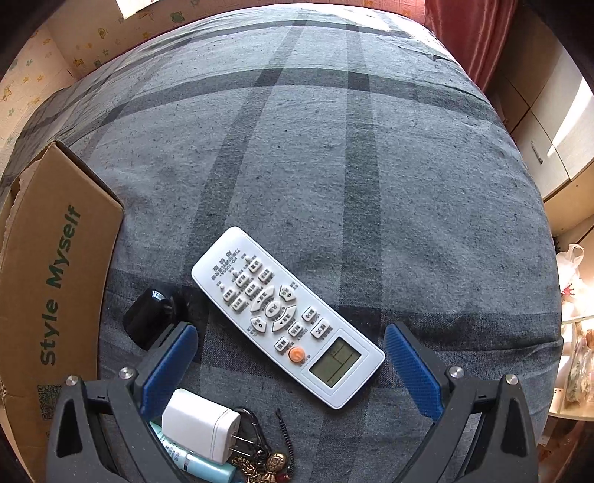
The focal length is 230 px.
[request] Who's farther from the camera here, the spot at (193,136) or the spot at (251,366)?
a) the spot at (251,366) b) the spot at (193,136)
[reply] b
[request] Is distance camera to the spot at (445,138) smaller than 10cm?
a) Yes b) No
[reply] b
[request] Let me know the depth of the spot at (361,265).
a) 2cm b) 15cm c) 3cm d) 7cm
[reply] b
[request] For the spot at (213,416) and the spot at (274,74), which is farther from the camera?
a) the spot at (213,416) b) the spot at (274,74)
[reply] b
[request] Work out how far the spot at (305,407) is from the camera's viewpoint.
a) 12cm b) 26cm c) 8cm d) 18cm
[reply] a
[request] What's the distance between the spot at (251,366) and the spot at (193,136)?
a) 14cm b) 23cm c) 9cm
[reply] b
